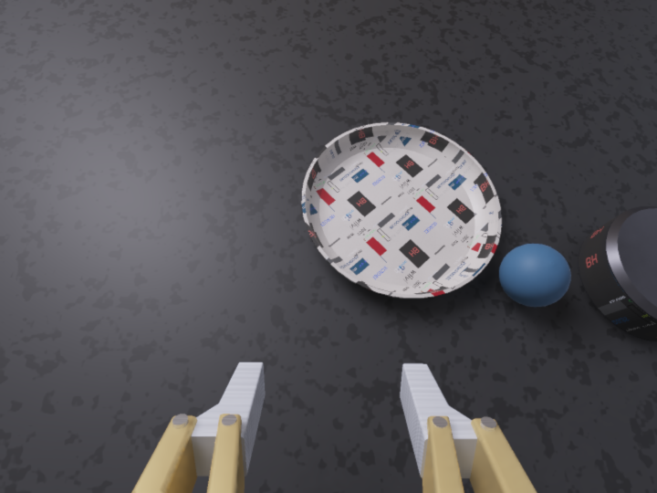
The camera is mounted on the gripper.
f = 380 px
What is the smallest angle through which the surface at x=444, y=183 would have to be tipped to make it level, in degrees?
about 0 degrees
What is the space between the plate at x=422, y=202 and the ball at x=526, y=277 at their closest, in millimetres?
about 7 millimeters
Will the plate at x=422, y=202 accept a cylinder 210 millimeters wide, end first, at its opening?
no
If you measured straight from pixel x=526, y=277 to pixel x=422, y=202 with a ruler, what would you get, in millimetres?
about 87 millimeters
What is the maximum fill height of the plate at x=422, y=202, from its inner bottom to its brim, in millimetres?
about 14 millimeters
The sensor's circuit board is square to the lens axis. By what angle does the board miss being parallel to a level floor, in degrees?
about 25 degrees
